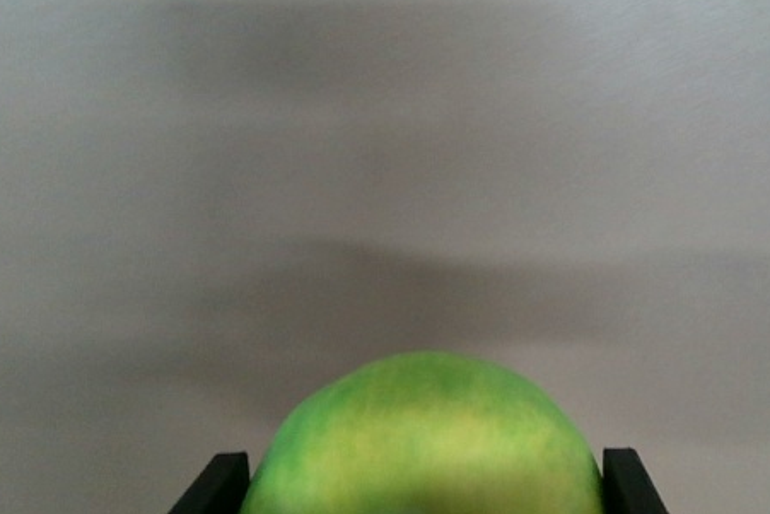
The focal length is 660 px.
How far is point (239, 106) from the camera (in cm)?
22.4
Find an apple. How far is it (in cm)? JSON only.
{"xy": [425, 496], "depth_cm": 11.8}
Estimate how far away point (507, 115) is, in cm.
22.2
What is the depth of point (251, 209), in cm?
23.6
